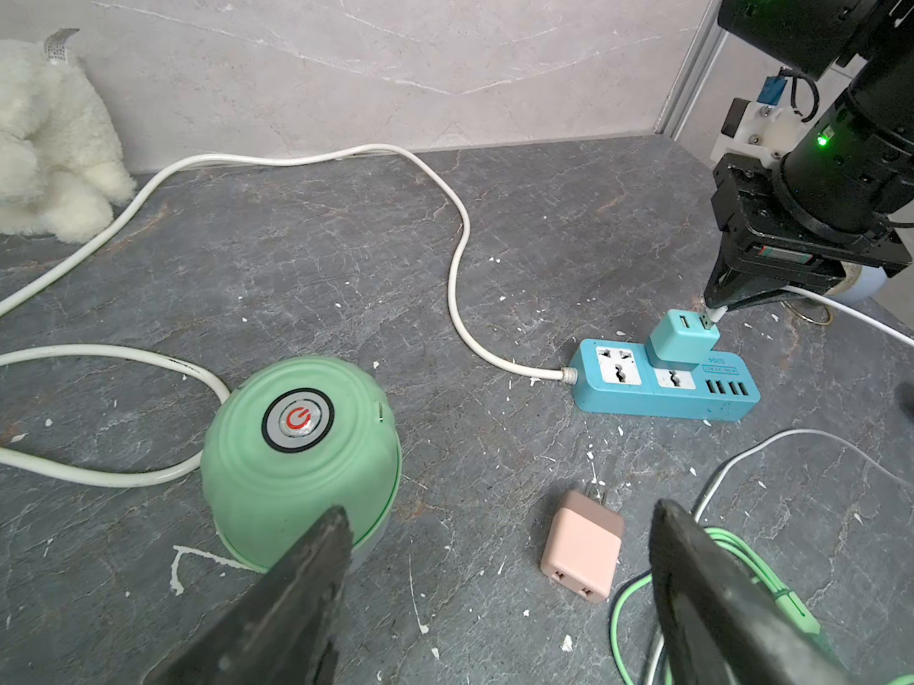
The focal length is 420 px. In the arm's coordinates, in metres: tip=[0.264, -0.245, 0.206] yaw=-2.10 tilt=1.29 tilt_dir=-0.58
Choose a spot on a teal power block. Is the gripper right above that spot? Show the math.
Teal power block: pixel (621, 385)
Where the gripper would land: (435, 670)
Gap right in the picture ≈ 0.129 m
Gap up in the picture ≈ 0.166 m
Picture right, in the arm's axes = (cos(yaw), sin(yaw)) = (cos(-2.10), sin(-2.10)) = (-0.505, -0.863)
Picture up, in the arm's axes = (-sin(yaw), cos(yaw)) = (0.863, -0.505)
Move = gap right × picture right + gap up × picture up = 0.129 × (-0.505, -0.863) + 0.166 × (0.863, -0.505) = (0.078, -0.195) m
Goal = tip + move = (0.264, -0.245) + (0.078, -0.195) = (0.342, -0.440) m
Distance to move = √(0.078² + (-0.195)²) = 0.210 m
Lined up (within 0.02 m)? 0.210 ≥ 0.02, so no
